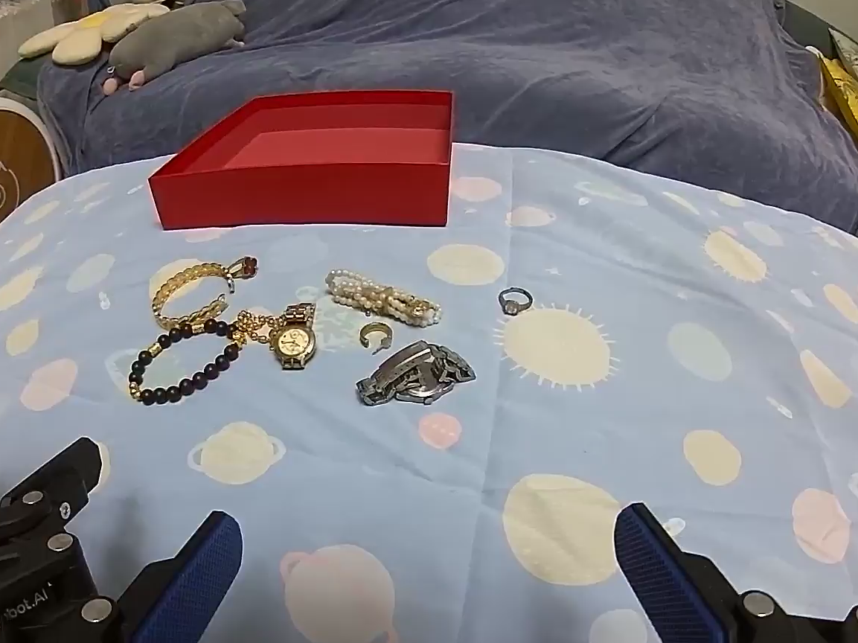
Q: With sorted(objs, key=lambda o: -o.x), would the gold watch appear after or before a detection at the image's centre column?
1: after 2: before
A: 1
Q: Taking x to grow rightward, would the offset dx = x_centre - x_object for the gold watch be positive or negative?
1: positive 2: negative
A: 1
